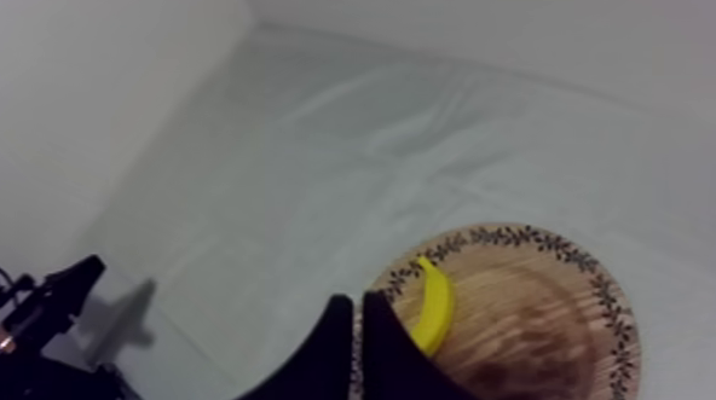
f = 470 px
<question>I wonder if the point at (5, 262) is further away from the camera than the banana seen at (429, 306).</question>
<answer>Yes.</answer>
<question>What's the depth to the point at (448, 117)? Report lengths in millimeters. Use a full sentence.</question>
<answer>The camera sees the point at (448, 117) at a depth of 616 millimeters.</answer>
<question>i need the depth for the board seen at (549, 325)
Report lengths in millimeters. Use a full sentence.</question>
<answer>Seen from the camera, the board seen at (549, 325) lies at a depth of 435 millimeters.</answer>
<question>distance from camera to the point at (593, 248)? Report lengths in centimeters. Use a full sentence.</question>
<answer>Seen from the camera, the point at (593, 248) lies at a depth of 46.2 centimeters.</answer>
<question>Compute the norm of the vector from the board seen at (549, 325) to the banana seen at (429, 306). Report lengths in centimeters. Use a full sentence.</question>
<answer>The board seen at (549, 325) and the banana seen at (429, 306) sit about 12.5 centimeters from each other.</answer>
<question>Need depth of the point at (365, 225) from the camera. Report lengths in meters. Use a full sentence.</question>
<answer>The camera sees the point at (365, 225) at a depth of 0.570 meters.</answer>
